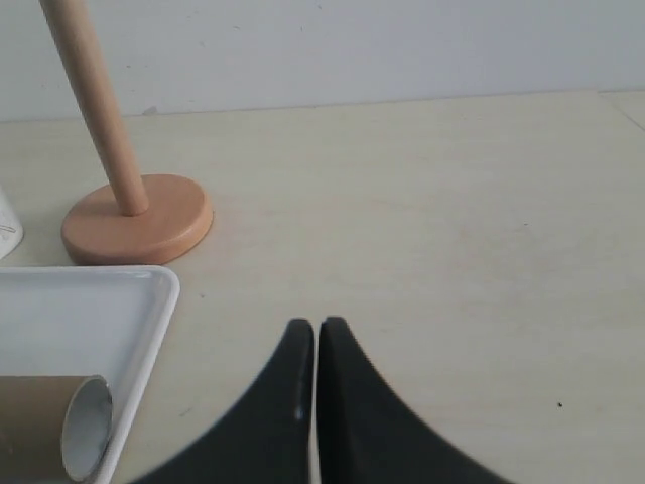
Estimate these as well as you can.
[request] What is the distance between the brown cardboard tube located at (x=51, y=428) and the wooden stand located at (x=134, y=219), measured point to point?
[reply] 226 millimetres.
